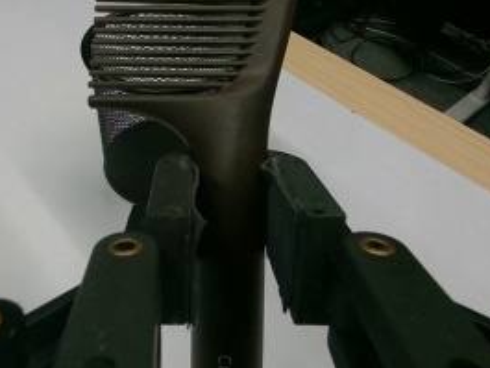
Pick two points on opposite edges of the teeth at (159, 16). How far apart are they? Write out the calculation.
Actual size ≈ 3.9 cm
Edges: (98, 16), (259, 16)
Size in pixels = 259 − 98 = 161 px
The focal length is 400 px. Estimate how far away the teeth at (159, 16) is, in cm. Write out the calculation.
Distance from the camera = focal length × actual size / size in pixels = 400 × 3.9 / 161 = 9.7 cm
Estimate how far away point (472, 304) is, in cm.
23.1
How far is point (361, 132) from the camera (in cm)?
32.8
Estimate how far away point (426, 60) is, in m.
1.596
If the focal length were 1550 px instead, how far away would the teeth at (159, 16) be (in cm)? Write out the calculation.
Distance from the camera = focal length × actual size / size in pixels = 1550 × 3.9 / 161 = 37.5 cm
